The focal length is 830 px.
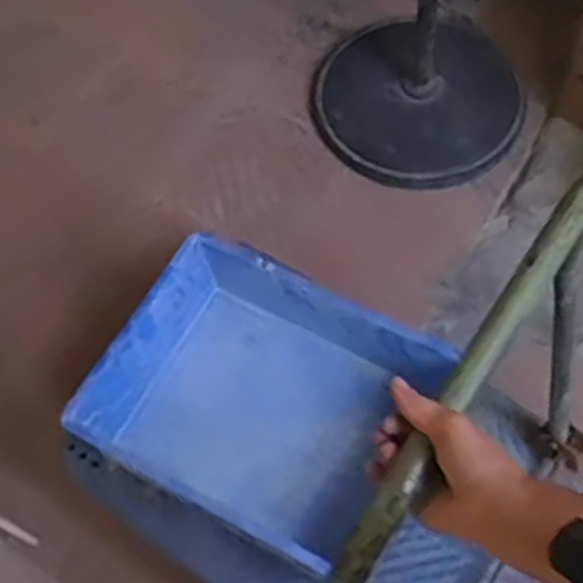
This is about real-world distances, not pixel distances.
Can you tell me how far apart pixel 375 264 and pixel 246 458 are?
51.3 cm

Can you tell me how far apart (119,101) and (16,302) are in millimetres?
531

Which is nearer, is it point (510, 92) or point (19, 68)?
point (510, 92)

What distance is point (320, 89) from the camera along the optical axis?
6.083 feet

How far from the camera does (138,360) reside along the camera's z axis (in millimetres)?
1305

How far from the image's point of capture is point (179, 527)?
4.251 feet

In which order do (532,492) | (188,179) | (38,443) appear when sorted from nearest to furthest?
(532,492)
(38,443)
(188,179)

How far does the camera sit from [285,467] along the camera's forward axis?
4.299ft

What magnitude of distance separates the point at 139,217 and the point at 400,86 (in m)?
0.63

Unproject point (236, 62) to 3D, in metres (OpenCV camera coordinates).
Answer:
(-0.127, -0.540, 1.945)

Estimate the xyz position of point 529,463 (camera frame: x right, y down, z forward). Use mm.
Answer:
(372, 269, 1285)

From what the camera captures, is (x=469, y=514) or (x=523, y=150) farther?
(x=523, y=150)

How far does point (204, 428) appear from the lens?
1321 mm

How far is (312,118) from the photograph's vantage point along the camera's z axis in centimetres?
183.2

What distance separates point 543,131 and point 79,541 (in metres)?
1.22

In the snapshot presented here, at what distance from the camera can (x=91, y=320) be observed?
1.70 m

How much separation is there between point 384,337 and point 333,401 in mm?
154

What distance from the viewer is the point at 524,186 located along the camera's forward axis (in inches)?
67.85

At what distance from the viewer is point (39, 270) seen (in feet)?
5.52

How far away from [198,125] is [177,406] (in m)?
0.78

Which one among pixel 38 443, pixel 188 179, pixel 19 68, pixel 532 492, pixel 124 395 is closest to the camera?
pixel 532 492

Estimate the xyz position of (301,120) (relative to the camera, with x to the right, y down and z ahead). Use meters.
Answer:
(0.022, -0.382, 1.840)

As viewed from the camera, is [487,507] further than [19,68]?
No
